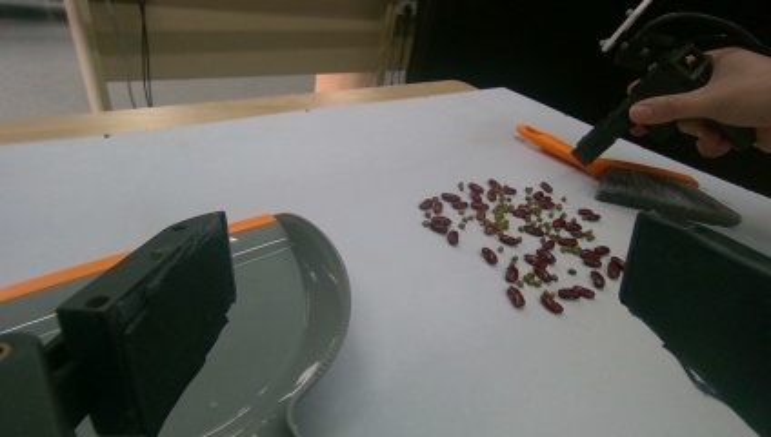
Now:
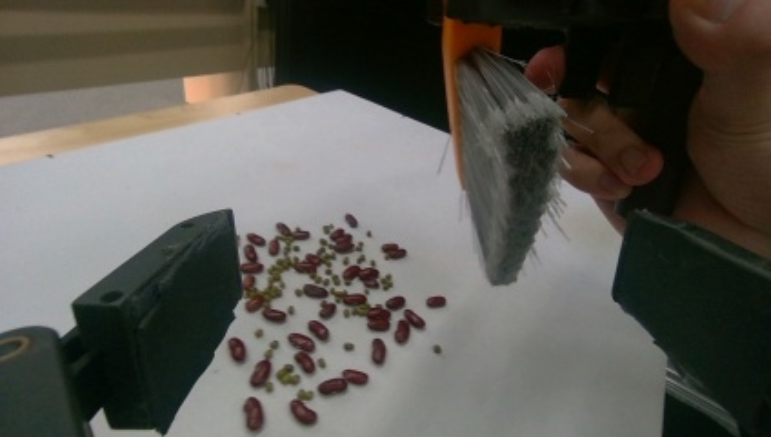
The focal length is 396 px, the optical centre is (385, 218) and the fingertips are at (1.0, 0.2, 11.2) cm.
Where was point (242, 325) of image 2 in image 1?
[486, 242]
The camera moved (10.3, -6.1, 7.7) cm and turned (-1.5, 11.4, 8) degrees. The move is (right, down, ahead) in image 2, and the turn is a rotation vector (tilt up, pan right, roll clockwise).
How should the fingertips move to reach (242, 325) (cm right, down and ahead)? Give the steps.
Same point in image 1: (486, 242)
Lens distortion: small
With the camera's turn undone = (486, 242) rotated by (1.5, -11.4, -8) degrees = (407, 223)
Shift in x = 407 - 242 = 165 px
Pixels from centre = 407 - 385 = 22 px
Depth = (focal length × move right - pixels from centre × move ahead) / shift = (396 × 10.3 - 22 × 7.7) / 165 = (4078.8 - 169.4) / 165 = 3909.4 / 165 = 23.7 cm
Right of the camera = (x - centre x) × depth / focal length = (242 - 385) × 23.7 / 396 = -8.6 cm
Down from the camera = (y - centre y) × depth / focal length = (325 - 218) × 23.7 / 396 = 6.4 cm
From the fingertips = (right, down, depth) - fingertips = (-8.6, 6.4, 23.7) - (1.0, 0.2, 11.2) = (-9.6, 6.2, 12.5) cm
Between the fingers? no
